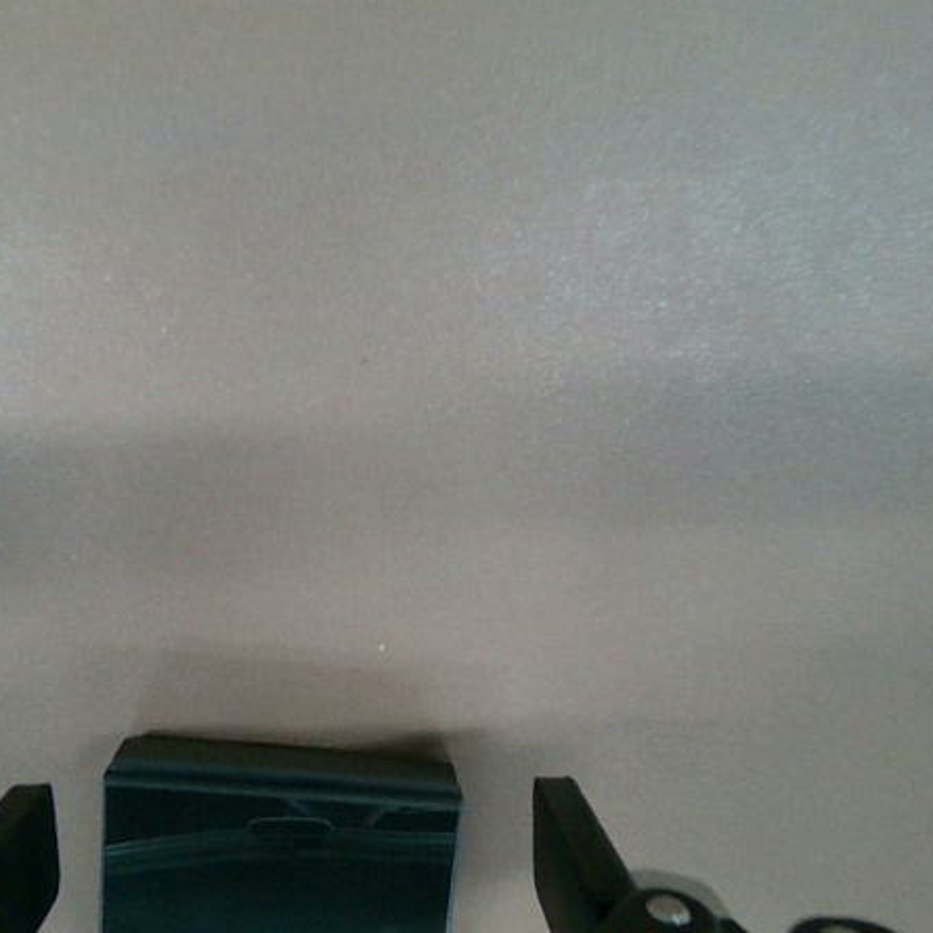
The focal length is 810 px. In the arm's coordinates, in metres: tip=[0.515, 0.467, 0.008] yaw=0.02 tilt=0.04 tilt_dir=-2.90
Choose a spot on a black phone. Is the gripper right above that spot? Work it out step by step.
Black phone: at (281, 898)
Spot straight below the gripper: (295, 795)
Error right in the image ≈ -0.002 m
Error up in the image ≈ -0.018 m
Image right, in the arm's axes = (cos(yaw), sin(yaw)) = (cos(0.02), sin(0.02)) = (1.000, 0.020)
Image up, in the arm's axes = (-sin(yaw), cos(yaw)) = (-0.020, 1.000)
Move = error right × image right + error up × image up = -0.002 × (1.000, 0.020) + (-0.018) × (-0.020, 1.000) = (-0.002, -0.018) m
New position = tip + move = (0.515, 0.467) + (-0.002, -0.018) = (0.513, 0.449) m
Length of the move = √((-0.002)² + (-0.018)²) = 0.018 m
Lined up (within 0.02 m)? 0.018 < 0.02, so yes
